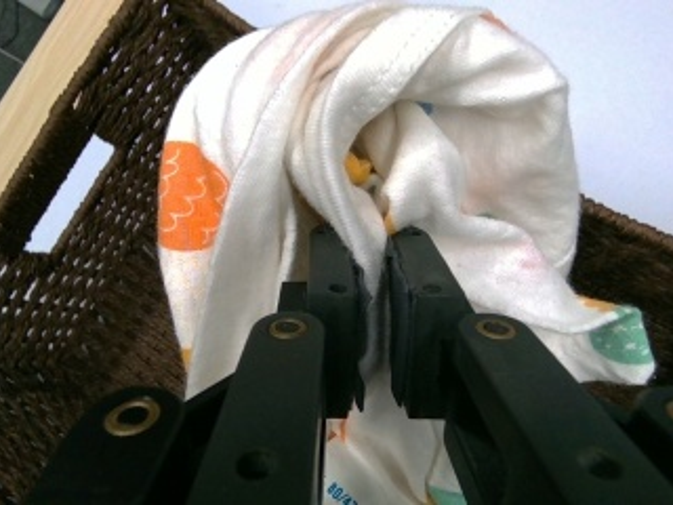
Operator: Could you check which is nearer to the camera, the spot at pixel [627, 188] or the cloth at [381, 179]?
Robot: the cloth at [381, 179]
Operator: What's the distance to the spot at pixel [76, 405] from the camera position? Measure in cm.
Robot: 31 centimeters
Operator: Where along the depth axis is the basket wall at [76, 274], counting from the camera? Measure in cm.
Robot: 30 centimeters
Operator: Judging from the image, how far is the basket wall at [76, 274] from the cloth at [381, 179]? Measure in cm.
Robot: 26 centimeters
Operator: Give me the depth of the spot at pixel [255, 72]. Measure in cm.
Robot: 12 centimeters
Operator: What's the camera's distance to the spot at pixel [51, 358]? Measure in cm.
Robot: 32 centimeters
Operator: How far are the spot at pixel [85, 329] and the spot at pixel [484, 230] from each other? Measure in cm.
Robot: 32 centimeters
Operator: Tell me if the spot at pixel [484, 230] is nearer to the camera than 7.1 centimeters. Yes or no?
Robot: no
